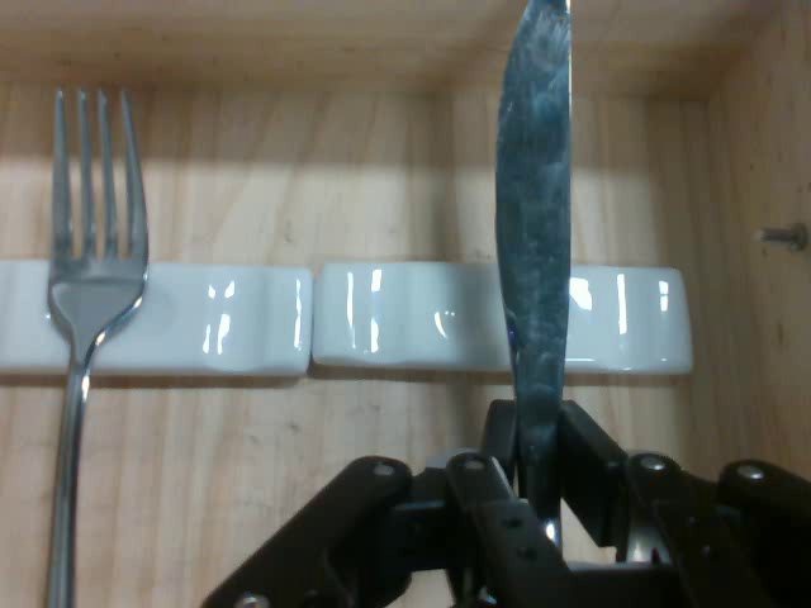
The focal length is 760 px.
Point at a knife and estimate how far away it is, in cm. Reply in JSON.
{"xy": [534, 157], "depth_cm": 17.1}
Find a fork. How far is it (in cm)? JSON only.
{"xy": [94, 290], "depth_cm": 22.2}
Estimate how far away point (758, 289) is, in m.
0.23
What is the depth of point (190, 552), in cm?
21.6
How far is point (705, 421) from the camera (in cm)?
23.5
